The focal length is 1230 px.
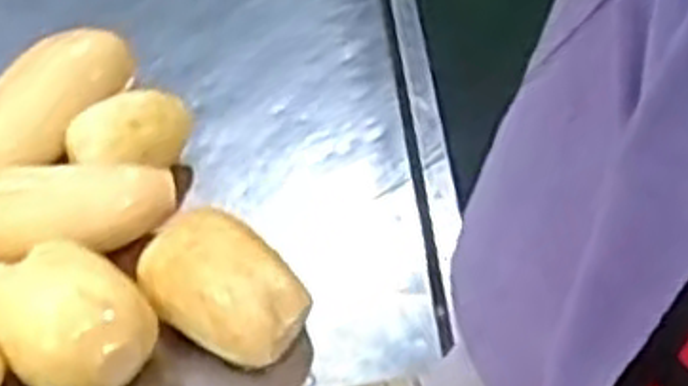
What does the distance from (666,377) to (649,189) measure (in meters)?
0.04

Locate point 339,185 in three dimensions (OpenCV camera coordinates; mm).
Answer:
(-3, -5, 891)

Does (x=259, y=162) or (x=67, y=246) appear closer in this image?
(x=67, y=246)

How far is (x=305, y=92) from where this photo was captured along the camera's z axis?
94.3 cm

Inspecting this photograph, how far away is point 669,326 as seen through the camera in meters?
0.27

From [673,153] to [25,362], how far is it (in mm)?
501

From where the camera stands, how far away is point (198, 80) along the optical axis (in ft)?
3.11

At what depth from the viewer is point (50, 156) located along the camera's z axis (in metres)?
0.89

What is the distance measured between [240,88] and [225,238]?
248mm

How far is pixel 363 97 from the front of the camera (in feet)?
3.05

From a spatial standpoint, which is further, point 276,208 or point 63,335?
point 276,208

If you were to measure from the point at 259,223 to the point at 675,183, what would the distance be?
0.62m

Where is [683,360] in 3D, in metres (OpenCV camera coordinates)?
(0.075, 0.037, 0.270)

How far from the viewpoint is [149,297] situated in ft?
2.42

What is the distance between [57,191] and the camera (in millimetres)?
795

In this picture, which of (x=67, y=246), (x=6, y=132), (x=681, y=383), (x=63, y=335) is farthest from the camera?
(x=6, y=132)

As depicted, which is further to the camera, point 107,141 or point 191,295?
point 107,141

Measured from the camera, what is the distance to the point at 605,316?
0.965 feet

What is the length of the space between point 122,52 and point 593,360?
2.313ft

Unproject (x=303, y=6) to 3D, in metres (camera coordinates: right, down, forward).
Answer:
(-0.034, -0.156, 1.034)

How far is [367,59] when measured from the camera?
0.97 metres

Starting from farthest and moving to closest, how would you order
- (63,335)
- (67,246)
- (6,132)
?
(6,132) → (67,246) → (63,335)

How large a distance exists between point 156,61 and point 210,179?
0.497ft
